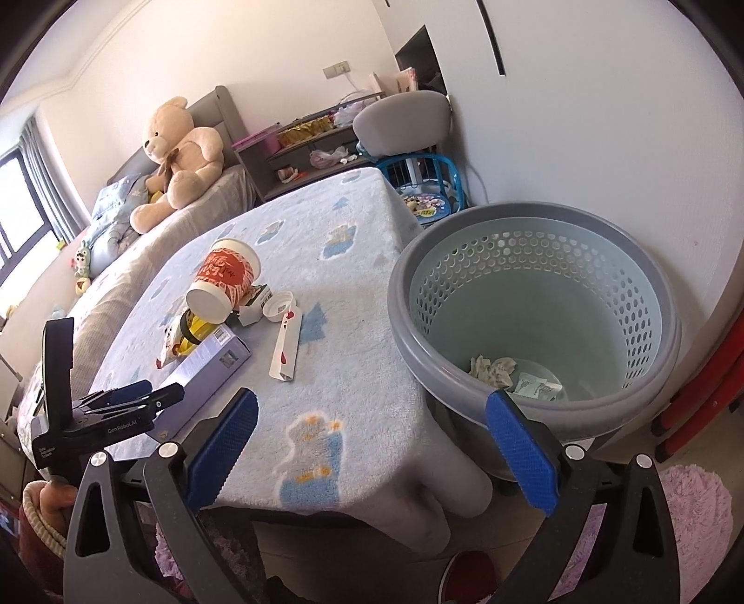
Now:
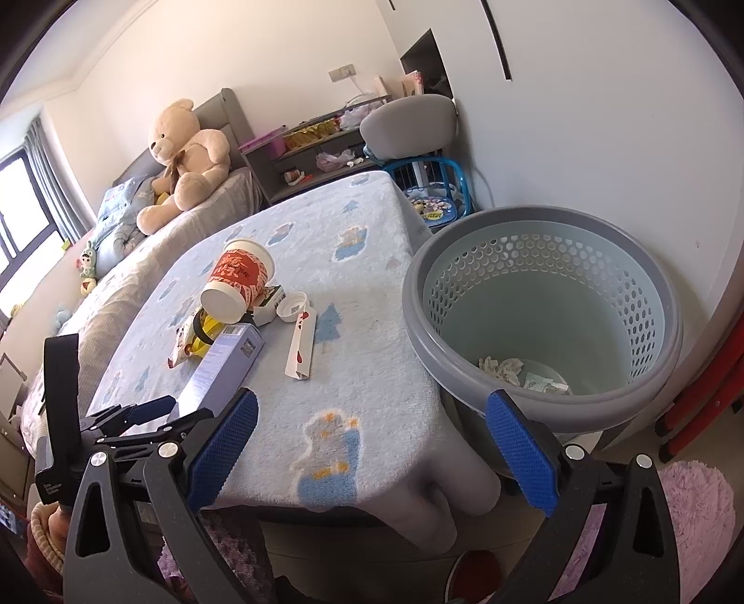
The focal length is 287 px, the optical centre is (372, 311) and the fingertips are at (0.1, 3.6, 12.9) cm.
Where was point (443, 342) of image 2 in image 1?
[427, 344]
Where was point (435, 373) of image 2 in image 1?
[419, 376]
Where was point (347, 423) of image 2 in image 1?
[330, 426]
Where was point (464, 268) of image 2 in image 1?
[454, 266]
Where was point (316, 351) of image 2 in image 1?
[301, 351]
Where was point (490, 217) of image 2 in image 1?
[482, 213]
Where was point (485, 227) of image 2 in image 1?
[476, 224]
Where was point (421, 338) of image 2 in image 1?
[405, 339]
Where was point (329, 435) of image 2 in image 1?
[312, 438]
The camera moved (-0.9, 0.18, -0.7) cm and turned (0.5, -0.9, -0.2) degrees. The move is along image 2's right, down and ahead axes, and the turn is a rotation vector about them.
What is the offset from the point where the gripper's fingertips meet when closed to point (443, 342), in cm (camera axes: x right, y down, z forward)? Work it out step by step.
In image 1: (427, 344)
Lens distortion: too large to triangulate
Depth by eye ≈ 18.4 cm
Right of the camera ≈ 4.7 cm
Down from the camera ≈ 2.1 cm
Offset = (right, down, depth) - fingertips = (4.7, 2.1, 18.4) - (0.1, 3.6, 12.9) = (4.6, -1.5, 5.5) cm
If I closed now, would that point be between the fingertips? no
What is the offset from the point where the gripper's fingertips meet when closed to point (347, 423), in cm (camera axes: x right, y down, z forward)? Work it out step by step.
In image 1: (330, 426)
Lens distortion: too large to triangulate
Depth by eye ≈ 20.1 cm
Right of the camera ≈ -1.9 cm
Down from the camera ≈ 8.4 cm
Offset = (right, down, depth) - fingertips = (-1.9, 8.4, 20.1) - (0.1, 3.6, 12.9) = (-2.0, 4.8, 7.2) cm
If I closed now, would that point be between the fingertips? no
